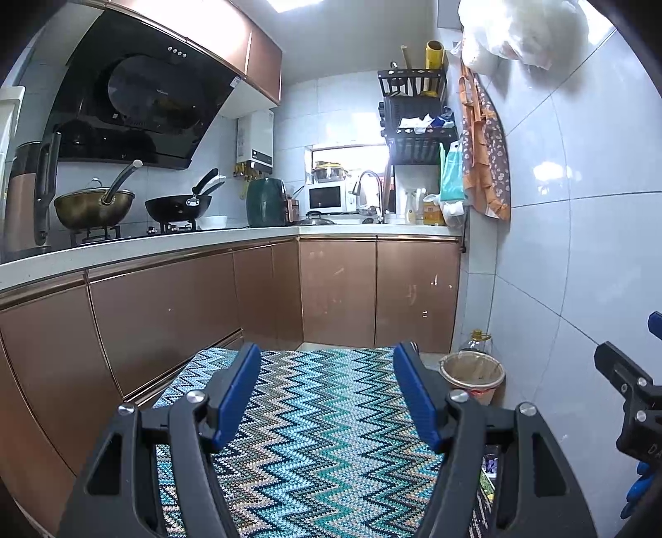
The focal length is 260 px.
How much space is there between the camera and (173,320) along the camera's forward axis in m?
0.630

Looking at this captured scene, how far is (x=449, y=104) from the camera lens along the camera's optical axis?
1.063 meters

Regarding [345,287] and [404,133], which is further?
[345,287]

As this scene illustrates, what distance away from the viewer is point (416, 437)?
0.344 metres

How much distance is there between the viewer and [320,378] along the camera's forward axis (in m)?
0.542

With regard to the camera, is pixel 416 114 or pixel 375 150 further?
pixel 375 150

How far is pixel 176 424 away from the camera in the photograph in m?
0.060

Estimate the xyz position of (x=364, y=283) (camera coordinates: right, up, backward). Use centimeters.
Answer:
(20.5, -2.9, -139.3)

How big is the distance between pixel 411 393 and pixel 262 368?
55.8 cm

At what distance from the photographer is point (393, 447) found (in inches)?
13.02

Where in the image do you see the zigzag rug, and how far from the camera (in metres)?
(315,435), 0.371 metres

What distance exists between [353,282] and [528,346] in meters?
0.968

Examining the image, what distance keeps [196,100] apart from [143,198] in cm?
54.9

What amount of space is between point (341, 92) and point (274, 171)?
92.8cm

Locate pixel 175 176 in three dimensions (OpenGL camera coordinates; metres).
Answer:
(-0.850, 0.570, -1.154)

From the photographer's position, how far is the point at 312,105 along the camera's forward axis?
182.5 centimetres

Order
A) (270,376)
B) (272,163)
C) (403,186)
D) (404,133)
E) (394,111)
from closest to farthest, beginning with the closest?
(270,376) → (404,133) → (394,111) → (403,186) → (272,163)

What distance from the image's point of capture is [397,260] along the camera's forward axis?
1.313 m
